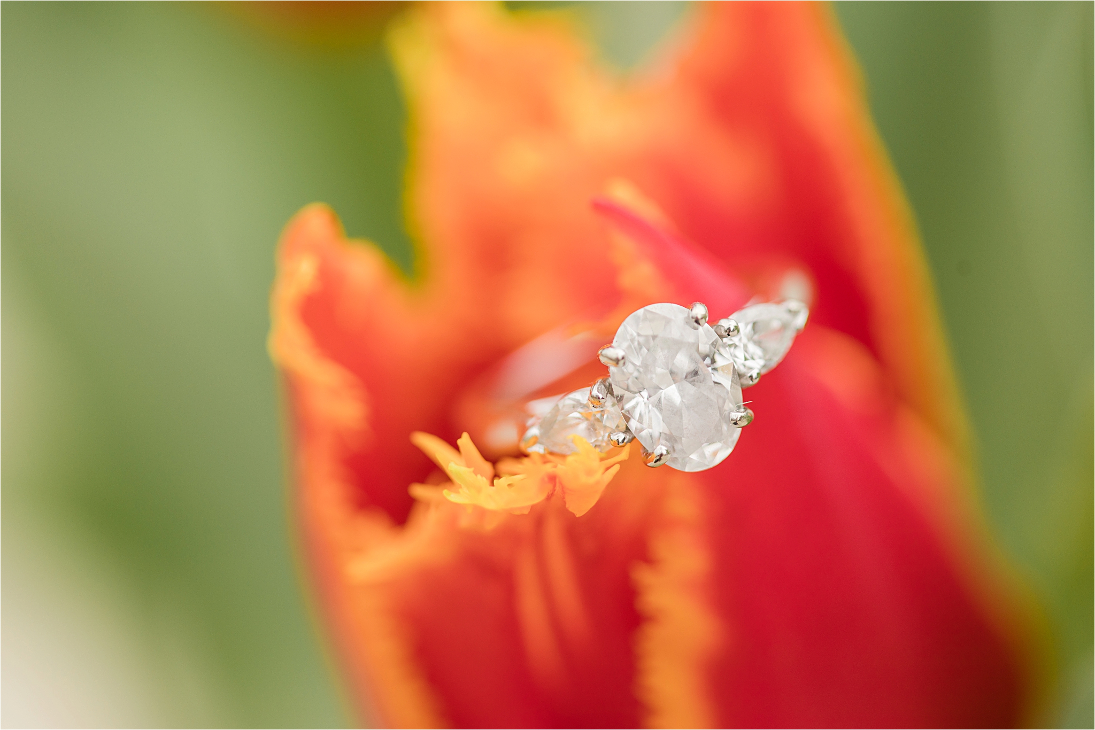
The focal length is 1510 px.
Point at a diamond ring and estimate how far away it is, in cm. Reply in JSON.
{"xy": [670, 384], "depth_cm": 7.7}
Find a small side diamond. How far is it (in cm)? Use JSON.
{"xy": [579, 422], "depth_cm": 7.2}
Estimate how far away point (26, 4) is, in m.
0.09
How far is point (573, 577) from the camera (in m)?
0.07
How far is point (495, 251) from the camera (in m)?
0.08
